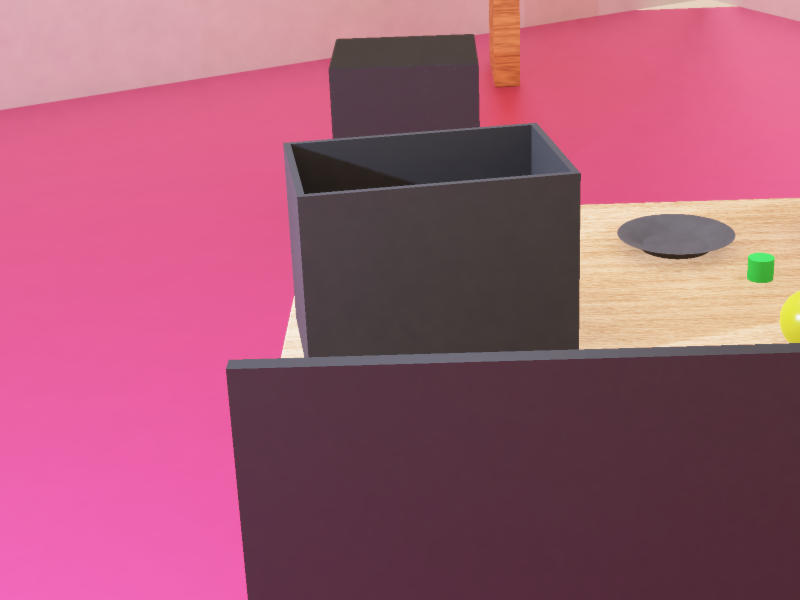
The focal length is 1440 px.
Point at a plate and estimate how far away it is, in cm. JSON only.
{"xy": [676, 235], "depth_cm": 194.4}
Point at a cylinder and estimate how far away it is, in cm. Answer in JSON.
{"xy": [760, 267], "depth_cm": 178.2}
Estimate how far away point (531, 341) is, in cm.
158.4
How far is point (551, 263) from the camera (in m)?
1.552
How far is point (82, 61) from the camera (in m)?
5.139
